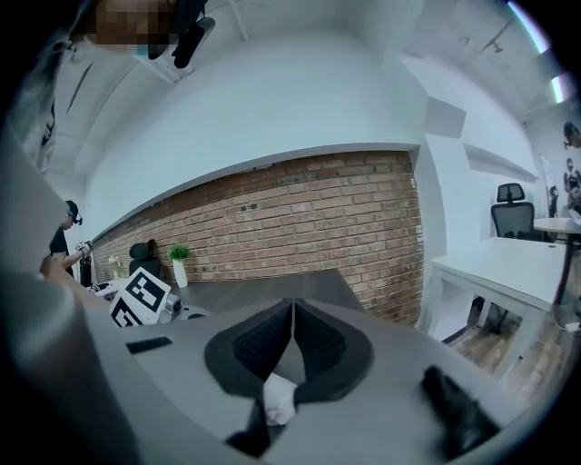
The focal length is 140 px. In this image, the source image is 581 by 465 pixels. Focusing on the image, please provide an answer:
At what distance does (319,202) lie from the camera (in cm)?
78.1

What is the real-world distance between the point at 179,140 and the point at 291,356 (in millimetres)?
1345

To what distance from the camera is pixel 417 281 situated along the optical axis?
29.13 inches

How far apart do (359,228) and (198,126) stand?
4.156 feet

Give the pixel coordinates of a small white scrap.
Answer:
(280, 400)

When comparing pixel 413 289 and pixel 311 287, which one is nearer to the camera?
pixel 311 287

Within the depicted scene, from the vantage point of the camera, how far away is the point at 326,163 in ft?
2.52

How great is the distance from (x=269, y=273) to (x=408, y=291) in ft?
3.20

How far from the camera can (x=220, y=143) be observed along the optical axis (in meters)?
0.68

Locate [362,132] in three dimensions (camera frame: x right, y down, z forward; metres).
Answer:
(0.380, -0.549, 0.607)

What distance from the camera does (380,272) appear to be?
0.76m

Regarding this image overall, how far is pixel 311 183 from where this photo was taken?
30.74 inches

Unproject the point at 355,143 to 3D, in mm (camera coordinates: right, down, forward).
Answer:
(329, -473, 616)

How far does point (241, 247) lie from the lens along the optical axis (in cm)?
83.4

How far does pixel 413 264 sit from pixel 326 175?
0.83 meters

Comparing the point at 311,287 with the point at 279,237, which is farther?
the point at 279,237

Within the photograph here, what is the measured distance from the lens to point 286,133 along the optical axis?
2.117 ft

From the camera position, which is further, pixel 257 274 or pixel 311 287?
pixel 257 274
